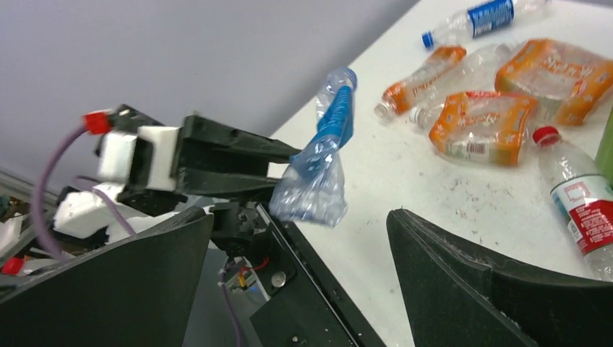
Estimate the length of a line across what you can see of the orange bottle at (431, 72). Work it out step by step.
Real span ≈ 20.7 cm
Edges: (377, 115), (462, 48)
Span in pixels = √((462 - 377)² + (115 - 48)²) = 108 px
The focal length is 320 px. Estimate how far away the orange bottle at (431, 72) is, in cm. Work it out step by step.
Depth = focal length × real span / span in pixels = 320 × 20.7 / 108 = 61.3 cm
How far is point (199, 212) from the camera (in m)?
0.13
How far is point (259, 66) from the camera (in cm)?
72.8
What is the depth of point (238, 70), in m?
0.71
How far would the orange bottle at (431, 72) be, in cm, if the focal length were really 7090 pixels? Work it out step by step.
Depth = focal length × real span / span in pixels = 7090 × 20.7 / 108 = 1358.9 cm
